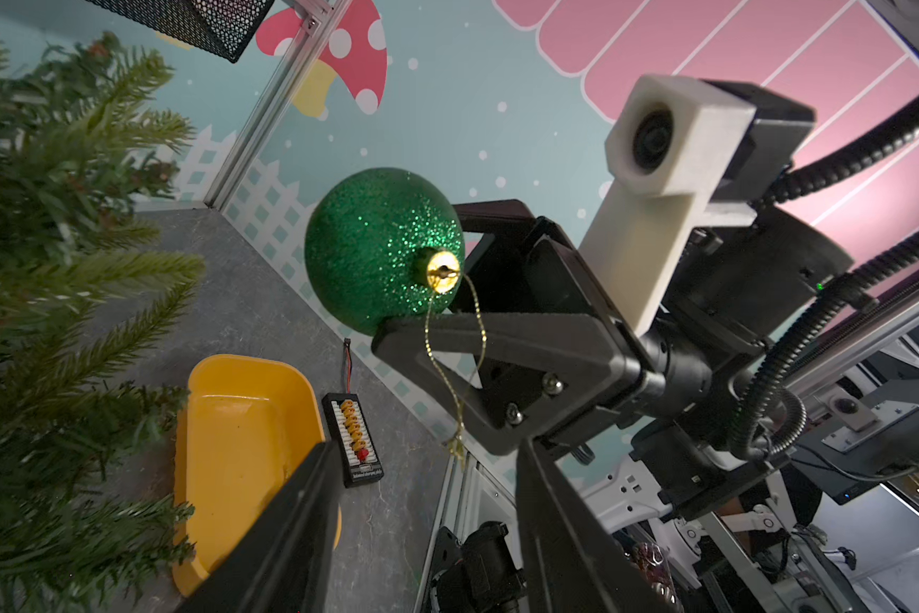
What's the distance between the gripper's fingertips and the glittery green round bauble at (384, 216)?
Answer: 0.073 meters.
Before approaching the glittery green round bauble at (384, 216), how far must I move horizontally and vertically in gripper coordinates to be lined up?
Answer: Left: 0.011 meters and up: 0.057 meters.
